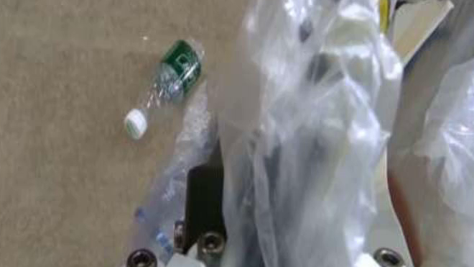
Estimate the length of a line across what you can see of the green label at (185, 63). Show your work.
True size ≈ 4.8 cm
Edge pixels: (174, 72), (197, 55)
Apparent size = √((197 - 174)² + (72 - 55)²) = 29 px
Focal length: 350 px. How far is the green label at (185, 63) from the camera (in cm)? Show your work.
Depth = focal length · true size / apparent size = 350 · 4.8 / 29 = 57.9 cm
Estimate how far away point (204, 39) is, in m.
0.631
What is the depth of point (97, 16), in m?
0.569
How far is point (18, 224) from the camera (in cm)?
43.9
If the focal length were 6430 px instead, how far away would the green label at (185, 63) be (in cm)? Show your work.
Depth = focal length · true size / apparent size = 6430 · 4.8 / 29 = 1064.3 cm
